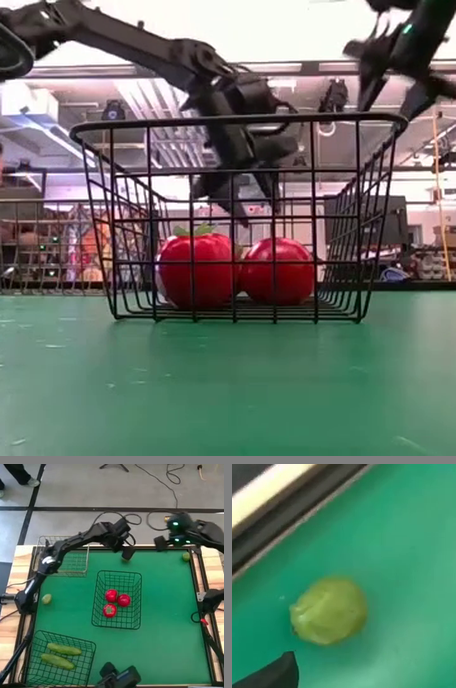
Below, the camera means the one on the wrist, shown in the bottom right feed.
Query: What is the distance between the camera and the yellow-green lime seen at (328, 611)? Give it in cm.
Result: 17.8 cm.
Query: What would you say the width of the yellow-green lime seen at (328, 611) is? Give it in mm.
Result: 51 mm.
